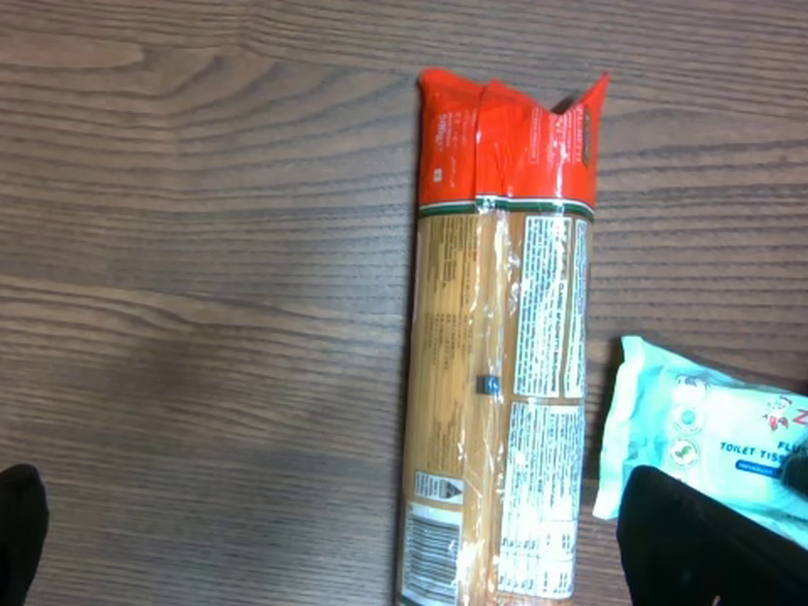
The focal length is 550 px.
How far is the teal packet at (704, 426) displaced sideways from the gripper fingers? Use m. Roughly 0.177 meters to the right.
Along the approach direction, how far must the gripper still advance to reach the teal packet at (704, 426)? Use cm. About 13.1 centimeters along the axis.
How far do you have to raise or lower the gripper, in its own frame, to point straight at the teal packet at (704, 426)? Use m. Move 0.089 meters down.
